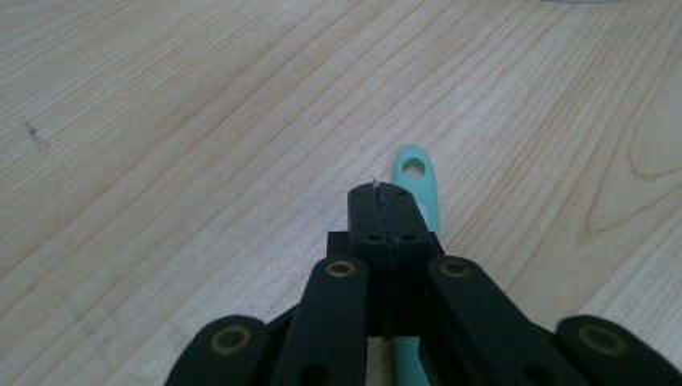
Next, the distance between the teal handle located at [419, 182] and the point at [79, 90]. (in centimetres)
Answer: Approximately 13.9 cm.
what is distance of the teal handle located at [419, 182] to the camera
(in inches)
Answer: Maybe 4.7 in.
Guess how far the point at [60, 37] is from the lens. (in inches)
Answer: Roughly 5.8 in.
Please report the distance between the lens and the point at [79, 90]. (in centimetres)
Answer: About 13.9 cm.
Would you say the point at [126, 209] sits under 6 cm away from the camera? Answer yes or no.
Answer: No
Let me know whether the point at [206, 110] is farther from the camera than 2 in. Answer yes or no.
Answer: Yes
